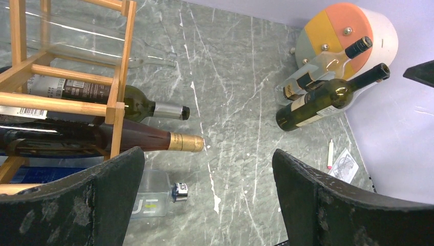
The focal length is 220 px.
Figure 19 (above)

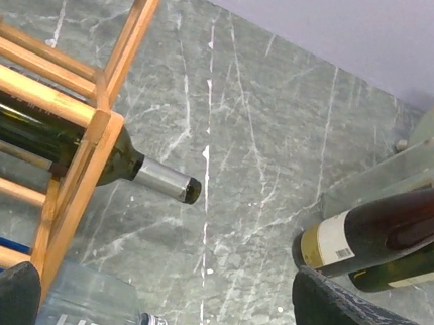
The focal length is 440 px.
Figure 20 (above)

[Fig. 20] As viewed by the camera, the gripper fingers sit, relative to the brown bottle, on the left.
